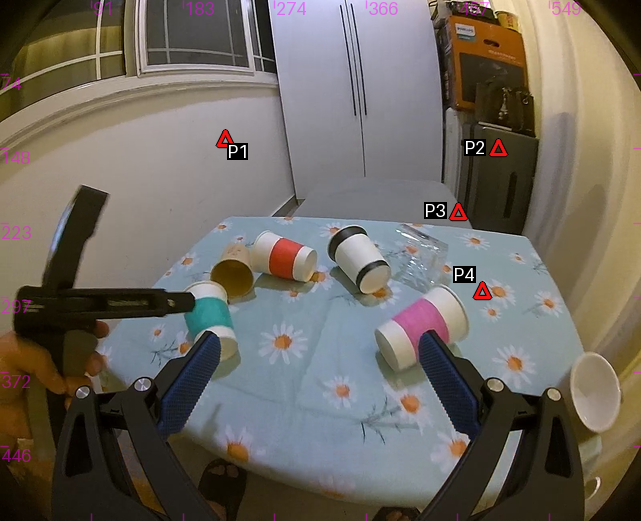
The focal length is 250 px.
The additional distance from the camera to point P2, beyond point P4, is 0.41 m.
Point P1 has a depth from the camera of 0.99 m.
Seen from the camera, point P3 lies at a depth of 0.63 m.
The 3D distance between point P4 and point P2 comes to 0.84 m.
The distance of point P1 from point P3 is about 1.02 m.
